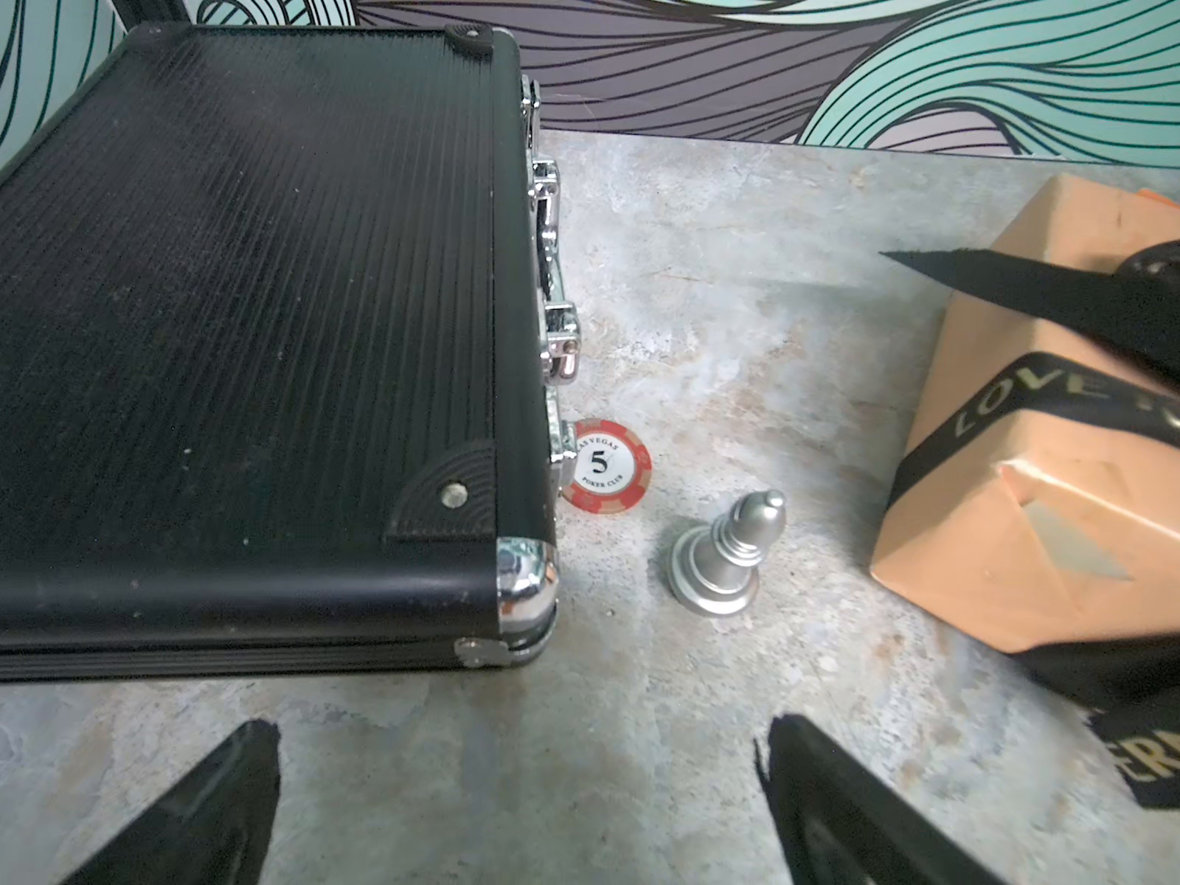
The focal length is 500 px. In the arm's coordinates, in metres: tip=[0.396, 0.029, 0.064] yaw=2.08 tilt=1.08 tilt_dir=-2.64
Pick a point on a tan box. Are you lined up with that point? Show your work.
Tan box: pixel (1069, 529)
Going straight down, the gripper lands at: (521, 762)
Error right in the picture: about 0.136 m
Error up in the picture: about 0.041 m
Picture right, in the arm's axes = (cos(yaw), sin(yaw)) = (cos(2.08), sin(2.08)) = (-0.487, 0.873)
Picture up, in the arm's axes = (-sin(yaw), cos(yaw)) = (-0.873, -0.487)
Move = error right * picture right + error up * picture up = 0.136 * (-0.487, 0.873) + 0.041 * (-0.873, -0.487) = (-0.102, 0.099) m
Goal = tip + move = (0.396, 0.029) + (-0.102, 0.099) = (0.294, 0.128) m
Distance to move = sqrt((-0.102)^2 + 0.099^2) = 0.142 m
Lined up (within 0.02 m)? 0.142 >= 0.02, so no
